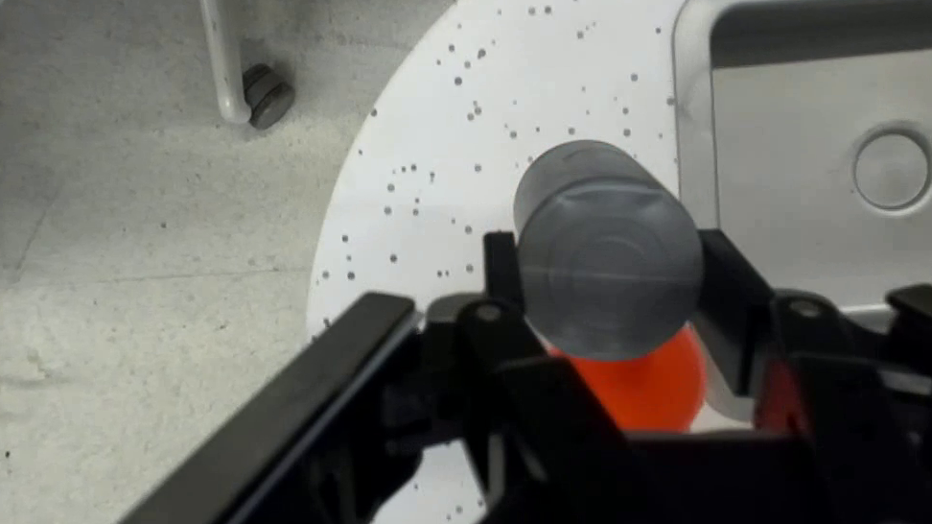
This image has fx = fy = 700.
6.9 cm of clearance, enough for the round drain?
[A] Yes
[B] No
A
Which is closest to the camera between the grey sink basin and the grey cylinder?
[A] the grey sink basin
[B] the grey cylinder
B
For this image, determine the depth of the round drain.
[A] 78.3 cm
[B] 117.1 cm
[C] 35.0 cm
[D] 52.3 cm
C
